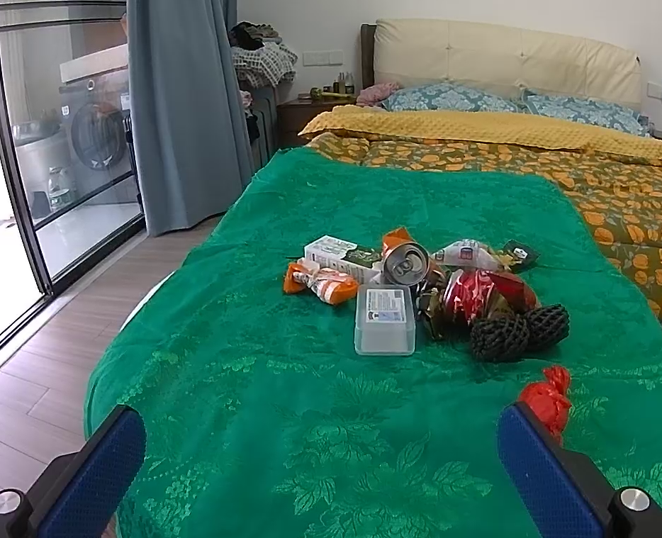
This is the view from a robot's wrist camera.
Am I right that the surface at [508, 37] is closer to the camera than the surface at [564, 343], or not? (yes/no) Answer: no
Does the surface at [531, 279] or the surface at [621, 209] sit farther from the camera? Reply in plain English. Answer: From the camera's viewpoint, the farther of the surface at [531, 279] and the surface at [621, 209] is the surface at [621, 209].
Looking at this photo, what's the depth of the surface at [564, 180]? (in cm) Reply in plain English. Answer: In camera coordinates, the surface at [564, 180] has a depth of 98.1 cm.
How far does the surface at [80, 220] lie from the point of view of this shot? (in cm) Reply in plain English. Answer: The depth of the surface at [80, 220] is 206.7 cm.
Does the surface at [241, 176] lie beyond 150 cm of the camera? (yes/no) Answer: yes
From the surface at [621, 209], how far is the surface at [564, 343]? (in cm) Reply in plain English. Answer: The 3D distance between the surface at [621, 209] and the surface at [564, 343] comes to 56.9 cm.
